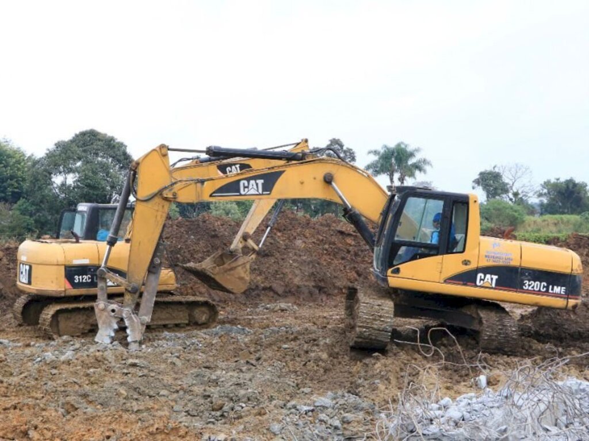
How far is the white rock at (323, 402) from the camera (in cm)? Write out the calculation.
Edges: (312, 402), (334, 403)
Actual size ≈ 20.5 cm
Apparent size = √((334 − 312)² + (403 − 402)²) = 22 px
Focal length ≈ 690 px
Depth = focal length × actual size ÷ apparent size = 690 × 20.5 ÷ 22 = 643.0 cm
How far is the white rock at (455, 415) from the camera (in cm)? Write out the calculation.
Edges: (444, 414), (463, 414)
Actual size ≈ 14.3 cm
Apparent size = 463 − 444 = 19 px
Depth = focal length × actual size ÷ apparent size = 690 × 14.3 ÷ 19 = 519.3 cm
